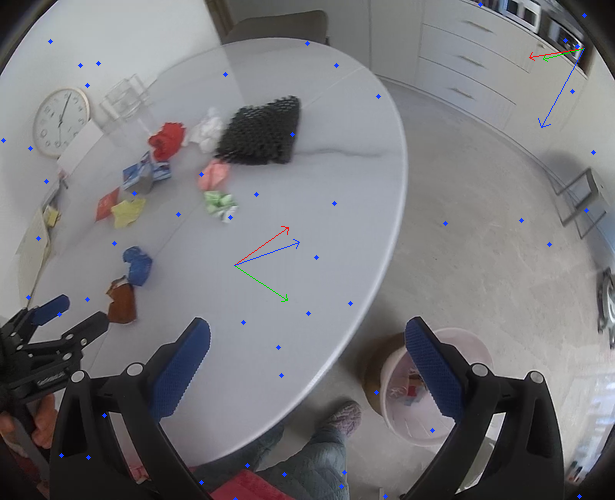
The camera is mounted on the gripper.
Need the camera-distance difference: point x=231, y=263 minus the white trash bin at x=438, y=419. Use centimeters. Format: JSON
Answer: {"value_cm": -13.2}
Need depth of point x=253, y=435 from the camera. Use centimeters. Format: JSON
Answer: {"value_cm": 17.9}
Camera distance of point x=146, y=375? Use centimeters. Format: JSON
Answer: {"value_cm": 6.2}
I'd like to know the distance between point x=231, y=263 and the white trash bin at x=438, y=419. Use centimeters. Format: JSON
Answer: {"value_cm": 55.2}
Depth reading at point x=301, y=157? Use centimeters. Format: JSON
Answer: {"value_cm": 29.2}
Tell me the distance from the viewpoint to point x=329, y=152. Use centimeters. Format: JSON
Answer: {"value_cm": 28.8}
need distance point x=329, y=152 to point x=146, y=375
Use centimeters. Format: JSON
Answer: {"value_cm": 29.9}
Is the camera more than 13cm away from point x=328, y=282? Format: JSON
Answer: {"value": true}
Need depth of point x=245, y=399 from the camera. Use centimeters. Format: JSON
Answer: {"value_cm": 19.5}
